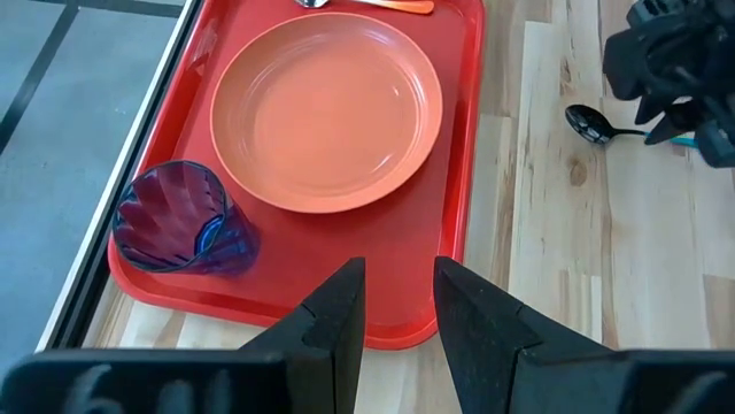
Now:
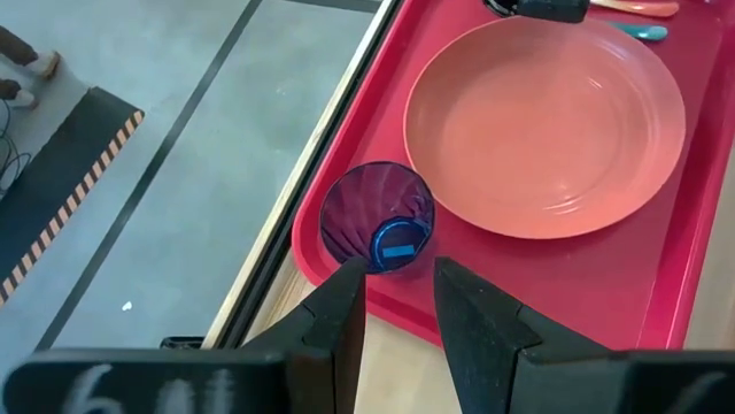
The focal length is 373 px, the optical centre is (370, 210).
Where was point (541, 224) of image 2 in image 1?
[345, 198]
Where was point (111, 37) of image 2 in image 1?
out of view
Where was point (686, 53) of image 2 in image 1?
[443, 40]
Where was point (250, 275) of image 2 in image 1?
[66, 308]
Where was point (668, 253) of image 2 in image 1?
[447, 203]
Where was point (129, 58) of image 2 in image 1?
out of view
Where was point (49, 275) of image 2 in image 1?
out of view
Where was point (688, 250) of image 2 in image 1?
[457, 197]
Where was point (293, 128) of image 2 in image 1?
hidden
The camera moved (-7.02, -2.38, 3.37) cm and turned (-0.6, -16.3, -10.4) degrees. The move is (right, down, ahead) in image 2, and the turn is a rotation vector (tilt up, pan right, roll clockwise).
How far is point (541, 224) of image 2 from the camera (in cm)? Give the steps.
In image 1: (345, 198)
Lens distortion: small
Without the rotation = (345, 198) rotated by (0.6, 16.3, 10.4) degrees = (455, 199)
Shift in x = 455 − 541 = -86 px
Pixels from centre = 455 − 370 = 85 px
Depth = (focal length × move right − pixels from centre × move ahead) / shift = (373 × (-7.02) − 85 × 3.37) / (-86) = (-2618.46 − 286.45) / (-86) = -2904.91 / (-86) = 33.8 cm
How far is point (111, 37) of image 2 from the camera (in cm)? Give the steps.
In image 1: out of view, so can't triangulate
Depth by eye ≈ 215.2 cm
